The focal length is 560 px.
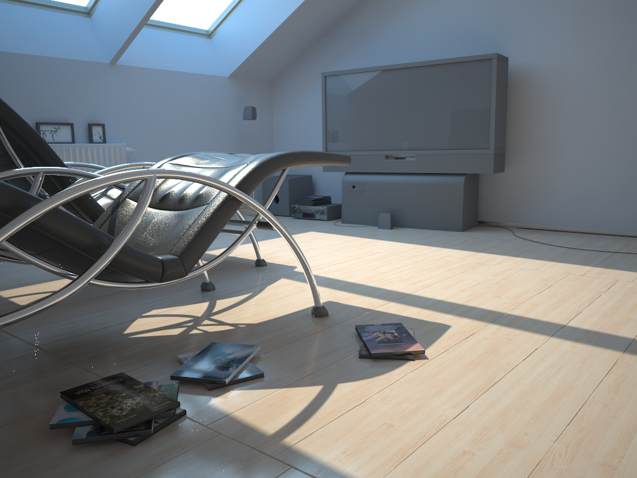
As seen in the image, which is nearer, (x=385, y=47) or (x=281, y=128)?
(x=385, y=47)

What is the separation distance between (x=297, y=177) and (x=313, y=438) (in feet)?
15.8

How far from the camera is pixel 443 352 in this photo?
1.98 meters

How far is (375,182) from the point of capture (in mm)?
5149

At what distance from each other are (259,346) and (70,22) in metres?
4.15

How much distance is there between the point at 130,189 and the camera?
2.43 metres

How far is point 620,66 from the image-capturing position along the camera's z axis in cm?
423

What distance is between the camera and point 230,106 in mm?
6054

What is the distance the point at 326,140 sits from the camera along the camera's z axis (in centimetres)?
544

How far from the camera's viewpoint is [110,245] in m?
1.64

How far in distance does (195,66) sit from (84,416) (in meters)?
4.86

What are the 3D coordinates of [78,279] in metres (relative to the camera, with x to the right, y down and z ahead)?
(-0.68, 0.11, 1.57)

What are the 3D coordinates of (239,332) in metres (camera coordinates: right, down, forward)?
(-0.32, 0.37, 2.24)

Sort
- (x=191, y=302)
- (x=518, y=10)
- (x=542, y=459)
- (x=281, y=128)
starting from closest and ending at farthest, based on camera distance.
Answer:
(x=542, y=459), (x=191, y=302), (x=518, y=10), (x=281, y=128)

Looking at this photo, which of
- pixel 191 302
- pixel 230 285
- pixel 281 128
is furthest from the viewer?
pixel 281 128

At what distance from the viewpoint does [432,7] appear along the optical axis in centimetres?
512

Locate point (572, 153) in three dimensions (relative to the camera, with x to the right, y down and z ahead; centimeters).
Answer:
(207, -70, 453)

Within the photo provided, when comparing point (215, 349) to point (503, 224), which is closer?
point (215, 349)

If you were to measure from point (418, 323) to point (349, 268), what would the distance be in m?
1.11

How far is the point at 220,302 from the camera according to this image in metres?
2.67

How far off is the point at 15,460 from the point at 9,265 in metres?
2.69

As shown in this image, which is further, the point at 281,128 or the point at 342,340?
the point at 281,128

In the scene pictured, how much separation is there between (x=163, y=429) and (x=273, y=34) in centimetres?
481
